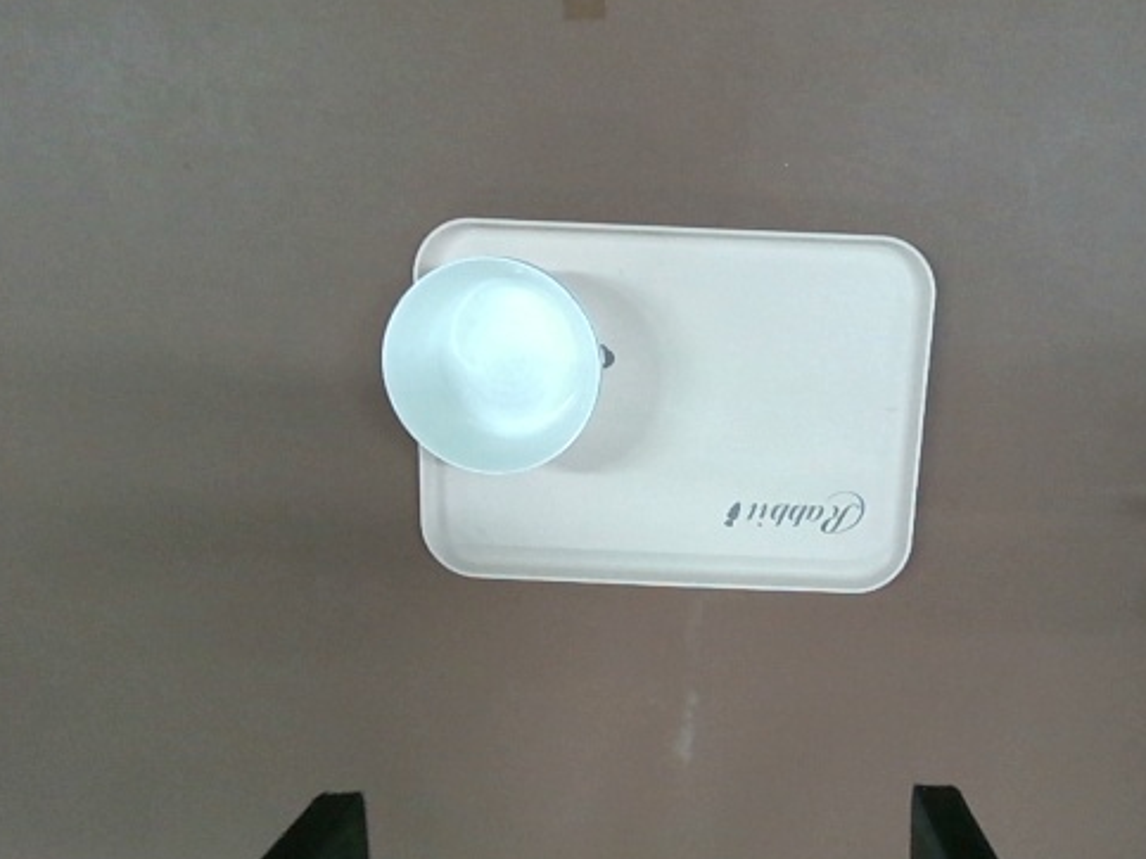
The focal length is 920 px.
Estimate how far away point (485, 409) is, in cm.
54.7
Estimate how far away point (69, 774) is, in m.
0.626
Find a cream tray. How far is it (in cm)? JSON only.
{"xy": [743, 390], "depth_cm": 56.1}
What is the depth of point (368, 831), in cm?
63.4
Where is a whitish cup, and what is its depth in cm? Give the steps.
Pixel: (489, 368)
Edges: (384, 354), (598, 378)
Apparent span = sqrt((598 - 384)^2 + (378 - 354)^2) = 215 px
True span: about 11.7 cm
Depth = focal length * true span / apparent span = 920 * 11.7 / 215 = 50.1 cm
